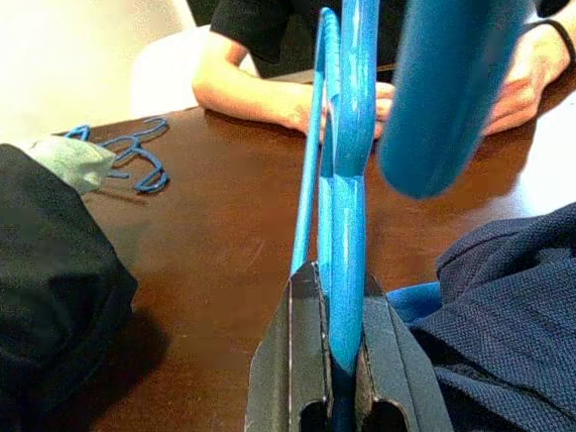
Query: Range to the spot at (538, 122)?
Result: roughly 358 millimeters
Query: What's the camera's distance to the spot at (63, 297)?
Result: roughly 242 millimeters
Query: Where along the depth axis is the spot at (256, 278), counting from the camera?
Result: roughly 308 millimeters
